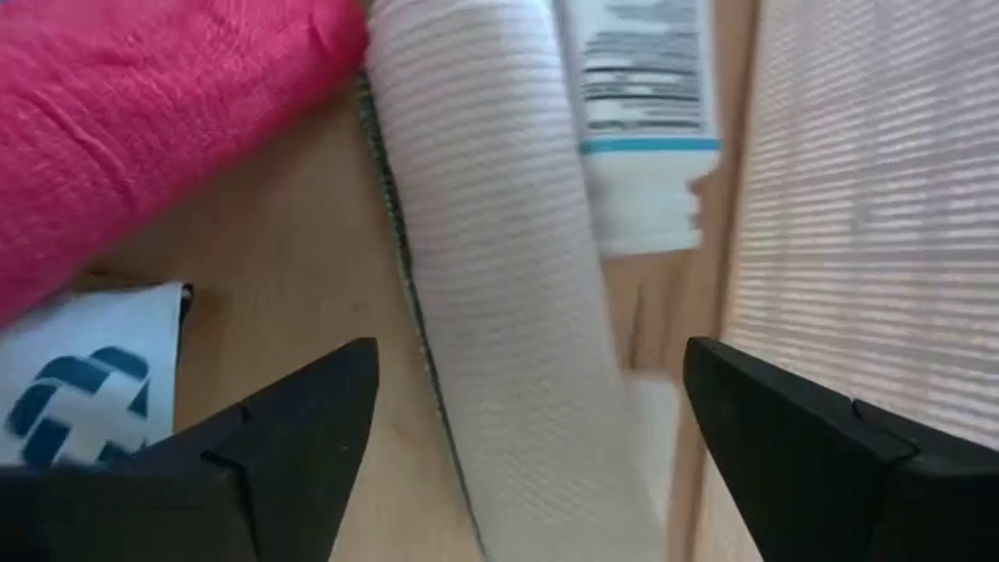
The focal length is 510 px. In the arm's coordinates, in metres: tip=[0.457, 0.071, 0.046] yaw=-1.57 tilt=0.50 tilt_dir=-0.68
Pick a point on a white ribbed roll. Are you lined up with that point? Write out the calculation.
White ribbed roll: at (500, 266)
Going straight down, the gripper lands at: (513, 355)
Offset right in the image: about -0.004 m
Offset up in the image: about 0.023 m
Image right, in the arm's axes = (cos(yaw), sin(yaw)) = (cos(-1.57), sin(-1.57)) = (0.001, -1.000)
Image up, in the arm's axes = (-sin(yaw), cos(yaw)) = (1.000, 0.001)
Move = offset right * image right + offset up * image up = -0.004 * (0.001, -1.000) + 0.023 * (1.000, 0.001) = (0.023, 0.004) m
New position = tip + move = (0.457, 0.071) + (0.023, 0.004) = (0.480, 0.075) m
Length of the move = sqrt(0.023^2 + 0.004^2) = 0.023 m
Lined up (within 0.02 m)? 0.023 >= 0.02, so no
